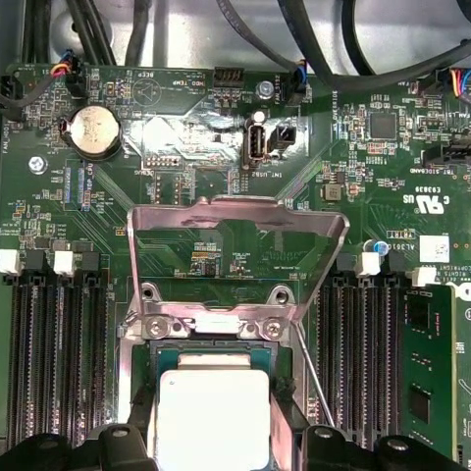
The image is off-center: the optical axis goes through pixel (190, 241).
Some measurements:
### Write the position of the coin battery relative to the camera as x, y, z, in cm, using the axes x right, y down, z forward.
-3.9, -4.3, 15.8

### What is the camera-relative position of the thin lever, in cm, with the axes x right, y down, z forward?
5.1, 5.7, 15.9

